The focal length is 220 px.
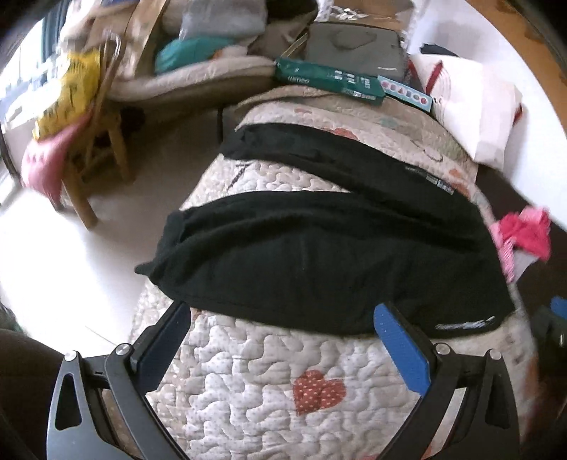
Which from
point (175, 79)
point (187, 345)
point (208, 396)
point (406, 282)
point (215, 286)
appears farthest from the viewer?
point (175, 79)

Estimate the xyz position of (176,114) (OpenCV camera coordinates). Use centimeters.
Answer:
(-67.0, -78.4, 109.7)

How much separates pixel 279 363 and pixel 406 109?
0.76 m

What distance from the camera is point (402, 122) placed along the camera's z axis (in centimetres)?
54.0

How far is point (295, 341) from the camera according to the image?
0.552 ft

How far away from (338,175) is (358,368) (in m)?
0.25

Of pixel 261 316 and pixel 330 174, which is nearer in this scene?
pixel 261 316

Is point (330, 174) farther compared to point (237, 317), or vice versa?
point (330, 174)

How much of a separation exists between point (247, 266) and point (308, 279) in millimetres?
59

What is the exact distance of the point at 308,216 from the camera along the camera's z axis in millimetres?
245

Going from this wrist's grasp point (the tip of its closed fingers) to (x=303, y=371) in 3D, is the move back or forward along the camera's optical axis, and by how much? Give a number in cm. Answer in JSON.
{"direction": "forward", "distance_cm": 2.3}

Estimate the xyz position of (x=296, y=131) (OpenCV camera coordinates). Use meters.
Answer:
(0.025, -0.197, 0.366)

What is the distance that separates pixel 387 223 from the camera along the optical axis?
0.870 feet

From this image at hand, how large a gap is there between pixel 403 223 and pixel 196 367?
292 millimetres

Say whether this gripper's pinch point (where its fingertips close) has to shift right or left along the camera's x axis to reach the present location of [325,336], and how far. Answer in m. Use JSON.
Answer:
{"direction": "right", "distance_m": 0.037}

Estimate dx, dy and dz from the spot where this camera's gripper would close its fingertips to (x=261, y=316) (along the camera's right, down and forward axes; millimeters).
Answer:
(-18, 31, 45)

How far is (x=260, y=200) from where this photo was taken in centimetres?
25.5

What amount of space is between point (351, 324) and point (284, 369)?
0.235 feet

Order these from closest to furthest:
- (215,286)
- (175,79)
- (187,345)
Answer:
1. (187,345)
2. (215,286)
3. (175,79)

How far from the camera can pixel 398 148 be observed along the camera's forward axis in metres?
0.45

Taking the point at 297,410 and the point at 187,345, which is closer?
the point at 297,410

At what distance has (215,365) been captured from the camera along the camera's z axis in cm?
14.9

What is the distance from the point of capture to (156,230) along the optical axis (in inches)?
24.08

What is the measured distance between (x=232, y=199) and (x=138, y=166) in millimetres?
842

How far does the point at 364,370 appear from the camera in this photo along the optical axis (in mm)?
158

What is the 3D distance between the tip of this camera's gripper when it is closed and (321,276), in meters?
0.09

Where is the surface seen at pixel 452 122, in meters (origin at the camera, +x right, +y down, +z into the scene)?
(0.558, -0.381, 0.475)
